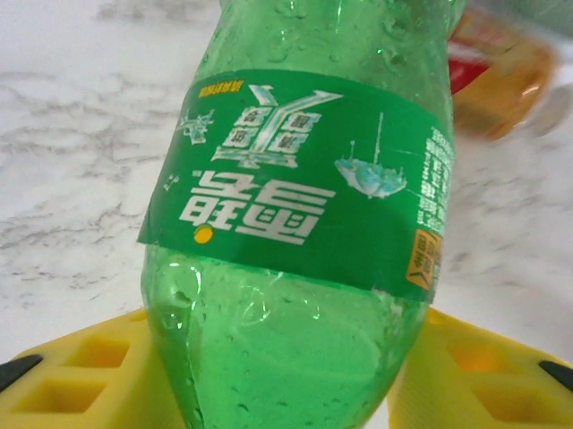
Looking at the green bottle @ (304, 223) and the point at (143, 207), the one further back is the point at (143, 207).
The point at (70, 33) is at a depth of 20.7 cm.
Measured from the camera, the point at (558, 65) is 18.0 cm away.
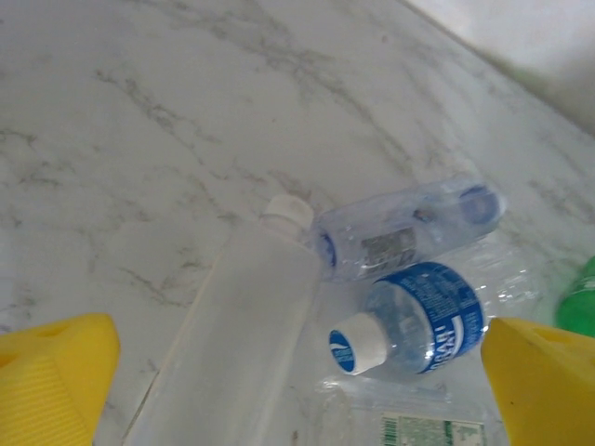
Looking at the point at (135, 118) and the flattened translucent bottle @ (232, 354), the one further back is the point at (135, 118).
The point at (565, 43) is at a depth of 44.2 cm.
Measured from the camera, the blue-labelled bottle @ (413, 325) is 21.0 cm away.
